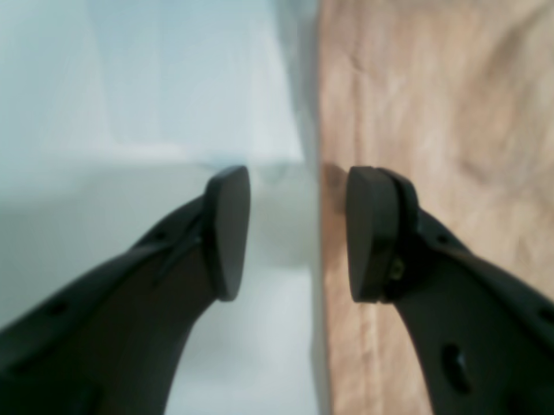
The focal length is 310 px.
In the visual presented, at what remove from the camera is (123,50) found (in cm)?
12.8

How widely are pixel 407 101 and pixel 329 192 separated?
0.046 metres

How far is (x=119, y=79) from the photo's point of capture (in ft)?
0.421

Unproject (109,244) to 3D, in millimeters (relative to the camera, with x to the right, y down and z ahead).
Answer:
(-64, 14, 127)

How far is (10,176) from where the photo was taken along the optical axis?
13.1 cm

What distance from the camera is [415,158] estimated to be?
0.117m

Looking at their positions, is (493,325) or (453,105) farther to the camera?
(453,105)

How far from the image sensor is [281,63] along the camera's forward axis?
0.401 ft

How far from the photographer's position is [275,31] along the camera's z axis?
0.123 metres

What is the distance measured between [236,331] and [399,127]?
0.101 m

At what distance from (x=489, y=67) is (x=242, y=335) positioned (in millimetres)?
143

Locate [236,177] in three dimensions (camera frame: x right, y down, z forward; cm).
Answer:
(-1.3, -0.9, 10.2)

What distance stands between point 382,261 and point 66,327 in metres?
0.068

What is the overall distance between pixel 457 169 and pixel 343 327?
76 millimetres

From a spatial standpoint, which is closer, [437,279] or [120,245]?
[437,279]

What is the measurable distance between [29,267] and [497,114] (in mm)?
192

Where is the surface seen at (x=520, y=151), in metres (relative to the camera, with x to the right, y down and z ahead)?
(0.095, -0.022, 0.115)

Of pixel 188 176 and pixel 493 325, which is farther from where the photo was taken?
pixel 188 176

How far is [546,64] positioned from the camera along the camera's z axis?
0.115 meters

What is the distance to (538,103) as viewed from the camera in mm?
115

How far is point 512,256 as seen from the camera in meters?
0.115
